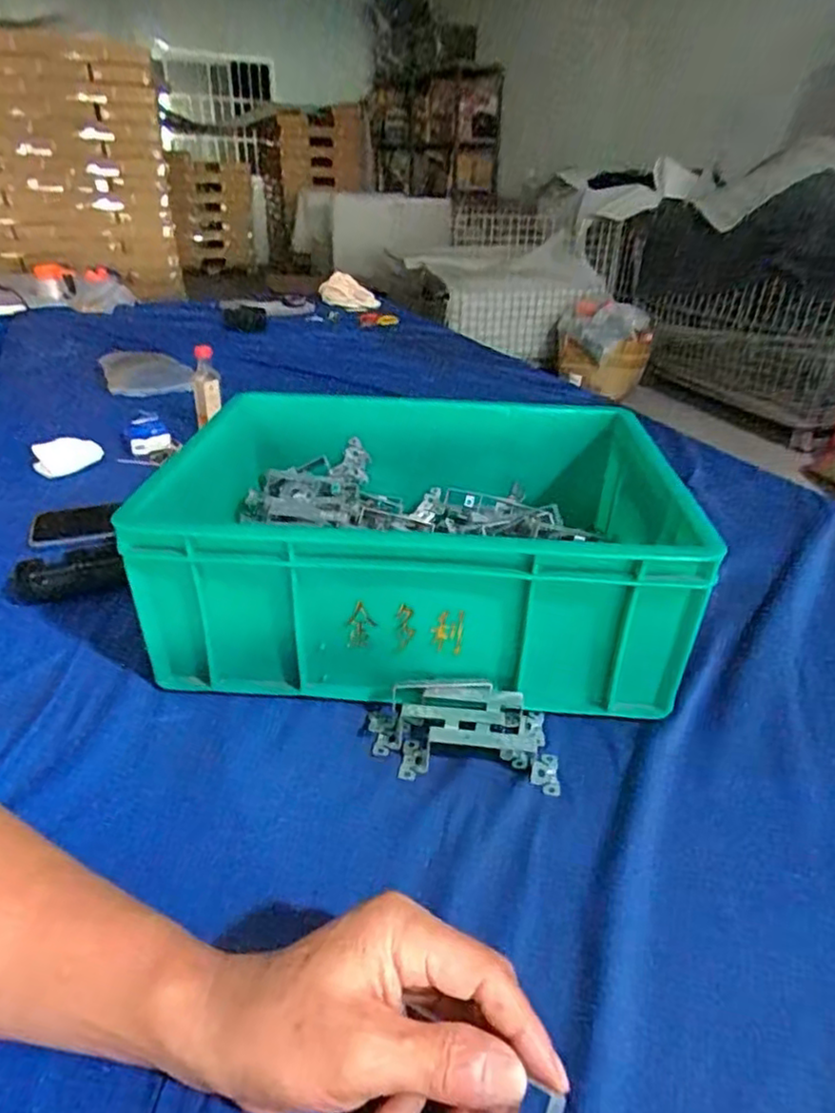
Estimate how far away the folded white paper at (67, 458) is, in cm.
81.6
